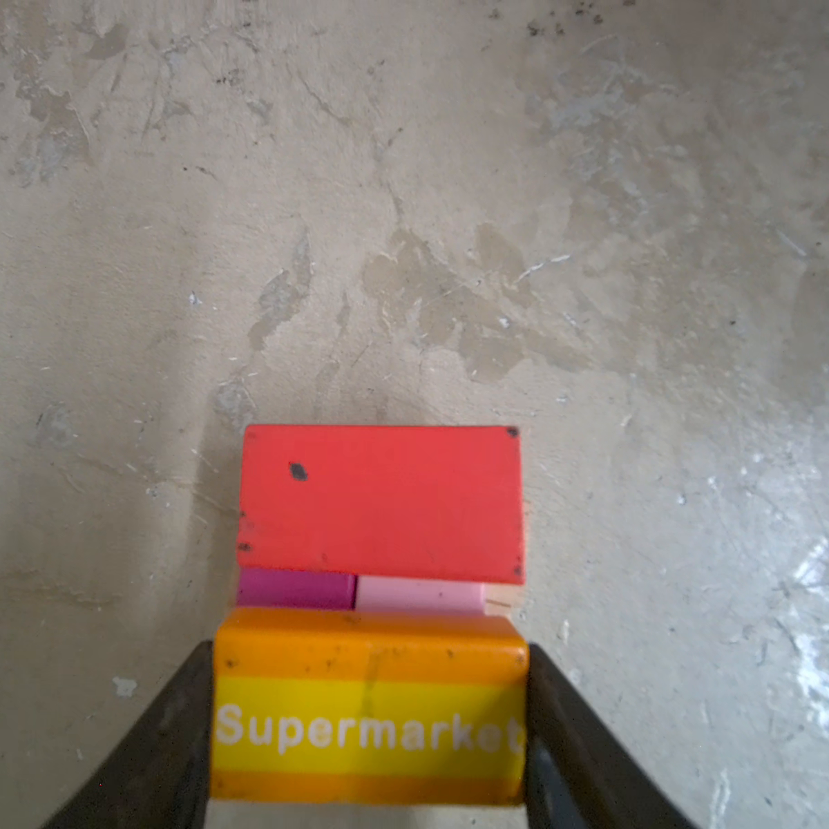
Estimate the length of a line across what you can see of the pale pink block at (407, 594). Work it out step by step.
Real size ≈ 2.6 cm
Edge pixels: (356, 593), (483, 597)
Size in the image = sqrt((483 - 356)^2 + (597 - 593)^2) = 127 px
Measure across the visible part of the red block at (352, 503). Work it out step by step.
Real size ≈ 5.9 cm
Edge pixels: (240, 502), (522, 505)
Size in the image = sqrt((522 - 240)^2 + (505 - 502)^2) = 282 px
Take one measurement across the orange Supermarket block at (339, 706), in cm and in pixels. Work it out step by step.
Real size ≈ 5.6 cm
Edge pixels: (214, 702), (524, 713)
Size in the image = sqrt((524 - 214)^2 + (713 - 702)^2) = 310 px
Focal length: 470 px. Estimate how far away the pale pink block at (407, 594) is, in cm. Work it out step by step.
Depth = focal length * real size / size in the image = 470 * 2.6 / 127 = 9.6 cm
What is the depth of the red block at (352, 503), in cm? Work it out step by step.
Depth = focal length * real size / size in the image = 470 * 5.9 / 282 = 9.8 cm
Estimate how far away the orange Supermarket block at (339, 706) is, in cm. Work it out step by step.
Depth = focal length * real size / size in the image = 470 * 5.6 / 310 = 8.5 cm
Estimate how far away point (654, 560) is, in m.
0.125
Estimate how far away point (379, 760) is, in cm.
8.3
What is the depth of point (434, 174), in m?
0.159
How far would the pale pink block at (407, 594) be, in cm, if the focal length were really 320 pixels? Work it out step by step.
Depth = focal length * real size / size in the image = 320 * 2.6 / 127 = 6.6 cm
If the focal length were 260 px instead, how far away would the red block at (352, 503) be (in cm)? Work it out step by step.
Depth = focal length * real size / size in the image = 260 * 5.9 / 282 = 5.4 cm
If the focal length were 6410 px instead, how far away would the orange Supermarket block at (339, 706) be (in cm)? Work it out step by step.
Depth = focal length * real size / size in the image = 6410 * 5.6 / 310 = 115.8 cm
